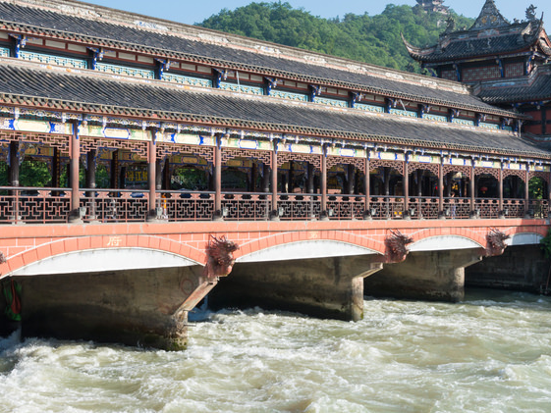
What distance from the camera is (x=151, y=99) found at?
21.7 metres

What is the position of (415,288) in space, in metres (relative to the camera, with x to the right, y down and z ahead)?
(5.94, 3.49, 31.62)

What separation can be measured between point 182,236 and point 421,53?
30124 millimetres

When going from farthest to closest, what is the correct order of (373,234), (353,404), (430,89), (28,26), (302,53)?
1. (430,89)
2. (302,53)
3. (373,234)
4. (28,26)
5. (353,404)

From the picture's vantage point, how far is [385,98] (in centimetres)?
3330

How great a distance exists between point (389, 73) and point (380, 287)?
1082 centimetres

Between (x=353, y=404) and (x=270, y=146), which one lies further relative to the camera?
(x=270, y=146)

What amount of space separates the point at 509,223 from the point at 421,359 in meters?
12.9

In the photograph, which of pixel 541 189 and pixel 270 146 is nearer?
pixel 270 146

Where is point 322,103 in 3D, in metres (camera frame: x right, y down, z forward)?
(1.92, -4.21, 30.19)

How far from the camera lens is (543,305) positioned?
100 feet

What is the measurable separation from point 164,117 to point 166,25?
8.96 metres

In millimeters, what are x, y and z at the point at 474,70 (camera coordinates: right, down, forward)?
(11757, -8066, 43948)

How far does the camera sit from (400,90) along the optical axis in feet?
112

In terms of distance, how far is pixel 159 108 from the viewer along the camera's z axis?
2054cm

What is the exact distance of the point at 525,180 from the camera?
35069 mm

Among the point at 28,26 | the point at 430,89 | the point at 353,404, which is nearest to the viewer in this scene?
the point at 353,404

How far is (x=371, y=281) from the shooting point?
1280 inches

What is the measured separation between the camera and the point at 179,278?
2014cm

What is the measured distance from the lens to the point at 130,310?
20.9m

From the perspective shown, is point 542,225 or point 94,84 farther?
point 542,225

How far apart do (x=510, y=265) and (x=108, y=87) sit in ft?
71.1

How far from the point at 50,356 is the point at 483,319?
50.4 feet
